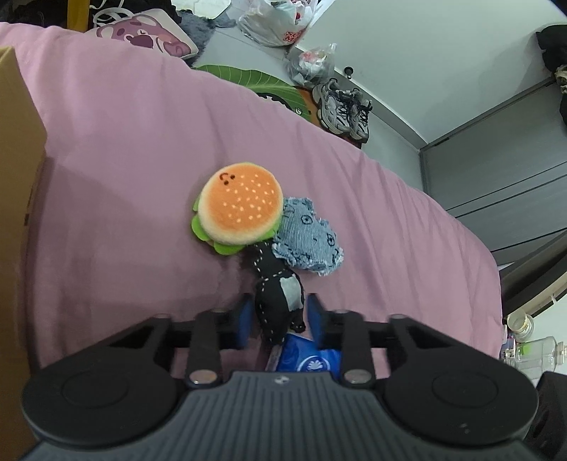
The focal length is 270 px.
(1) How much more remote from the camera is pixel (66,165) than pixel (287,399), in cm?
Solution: 6.5
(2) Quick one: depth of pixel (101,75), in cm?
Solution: 13.3
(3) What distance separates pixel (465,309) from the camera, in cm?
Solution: 27.3
